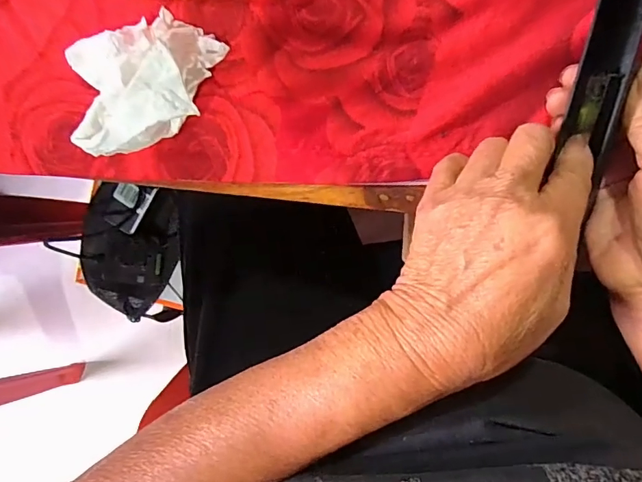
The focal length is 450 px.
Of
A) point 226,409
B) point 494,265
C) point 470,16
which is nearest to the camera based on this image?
point 494,265

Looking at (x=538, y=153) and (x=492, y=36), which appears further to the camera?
(x=492, y=36)

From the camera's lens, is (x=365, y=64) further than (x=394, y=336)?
Yes

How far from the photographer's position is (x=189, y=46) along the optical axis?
0.913 feet

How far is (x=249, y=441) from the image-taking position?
21.1 cm

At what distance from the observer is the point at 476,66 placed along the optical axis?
11.13 inches

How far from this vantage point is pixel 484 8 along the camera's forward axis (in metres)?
0.278

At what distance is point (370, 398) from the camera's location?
202mm

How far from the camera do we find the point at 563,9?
272mm

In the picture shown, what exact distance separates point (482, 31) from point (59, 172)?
0.285 metres

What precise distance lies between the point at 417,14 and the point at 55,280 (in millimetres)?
789

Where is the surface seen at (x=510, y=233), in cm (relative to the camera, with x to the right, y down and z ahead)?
(8.5, -0.3, 20.0)

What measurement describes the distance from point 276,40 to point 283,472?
25.1 cm

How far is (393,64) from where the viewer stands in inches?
11.25

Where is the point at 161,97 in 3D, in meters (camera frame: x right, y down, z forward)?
(-0.085, -0.076, 0.243)

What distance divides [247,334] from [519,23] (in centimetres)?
29.0

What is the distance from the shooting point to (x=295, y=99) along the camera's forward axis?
291mm

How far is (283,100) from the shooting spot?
29.2cm

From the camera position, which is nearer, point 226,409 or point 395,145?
point 226,409

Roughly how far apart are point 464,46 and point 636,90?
0.323ft

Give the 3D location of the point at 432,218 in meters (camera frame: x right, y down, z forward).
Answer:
(0.057, -0.011, 0.229)

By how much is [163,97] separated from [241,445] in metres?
0.184

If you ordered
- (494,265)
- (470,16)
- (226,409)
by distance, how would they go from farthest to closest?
1. (470,16)
2. (226,409)
3. (494,265)
